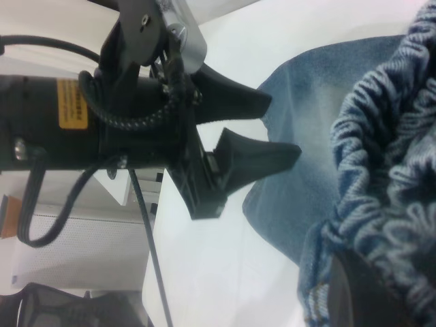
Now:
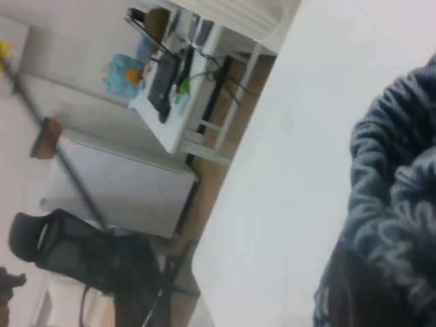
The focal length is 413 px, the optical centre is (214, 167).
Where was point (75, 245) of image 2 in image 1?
[53, 316]
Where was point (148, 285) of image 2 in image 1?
out of view
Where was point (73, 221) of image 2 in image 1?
[48, 292]
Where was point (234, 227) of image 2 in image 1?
[166, 251]
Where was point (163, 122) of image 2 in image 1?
[113, 176]
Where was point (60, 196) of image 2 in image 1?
[30, 270]
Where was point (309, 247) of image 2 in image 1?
[212, 249]
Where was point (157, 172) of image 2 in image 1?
[123, 226]
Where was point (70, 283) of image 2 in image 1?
out of view
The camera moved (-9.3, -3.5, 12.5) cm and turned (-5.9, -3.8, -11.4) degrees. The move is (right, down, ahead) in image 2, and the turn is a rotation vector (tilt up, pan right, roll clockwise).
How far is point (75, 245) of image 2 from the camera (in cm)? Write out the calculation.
Same point in image 1: (53, 316)
Lens distortion: small
Without the rotation = (53, 316) rotated by (5.9, 3.8, 11.4) degrees = (67, 237)
Shift in x = 67 - 75 = -8 px, too small to triangulate
Estimated depth ~ 266.8 cm
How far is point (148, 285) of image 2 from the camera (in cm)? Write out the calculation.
Same point in image 1: out of view, so can't triangulate
Estimated depth ~ 244.3 cm
